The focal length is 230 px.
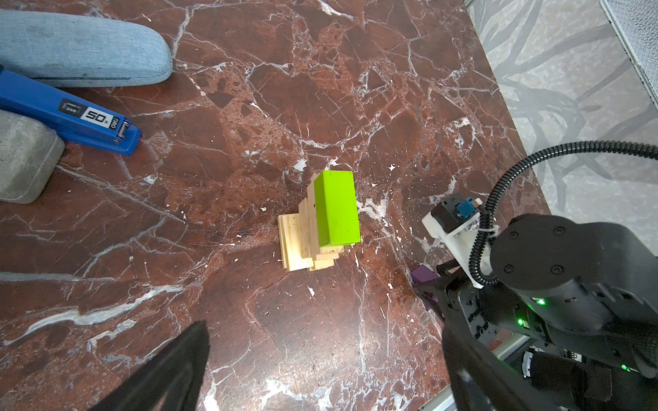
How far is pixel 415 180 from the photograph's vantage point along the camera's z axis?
39.8 cm

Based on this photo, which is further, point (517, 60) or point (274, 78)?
point (517, 60)

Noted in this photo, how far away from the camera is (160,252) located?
242 mm

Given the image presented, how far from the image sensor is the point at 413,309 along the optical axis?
0.337 meters

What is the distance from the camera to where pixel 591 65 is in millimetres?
479

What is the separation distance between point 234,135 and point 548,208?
0.711m

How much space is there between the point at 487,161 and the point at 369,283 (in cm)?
37.5

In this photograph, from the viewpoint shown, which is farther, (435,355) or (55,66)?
(435,355)

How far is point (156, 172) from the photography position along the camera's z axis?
0.257 meters

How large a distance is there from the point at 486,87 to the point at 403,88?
0.266 metres

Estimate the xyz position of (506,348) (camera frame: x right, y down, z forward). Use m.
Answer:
(0.293, 0.220, 0.379)

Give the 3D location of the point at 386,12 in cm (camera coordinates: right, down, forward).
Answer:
(12.2, -37.2, 47.8)

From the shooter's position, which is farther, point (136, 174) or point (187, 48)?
point (187, 48)

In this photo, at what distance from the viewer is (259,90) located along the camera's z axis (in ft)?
1.076

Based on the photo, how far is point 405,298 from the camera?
0.337m

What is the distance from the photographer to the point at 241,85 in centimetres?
31.9

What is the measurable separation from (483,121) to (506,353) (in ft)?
1.405

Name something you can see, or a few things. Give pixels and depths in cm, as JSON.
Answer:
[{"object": "stapler", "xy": [71, 114], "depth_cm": 20.8}]
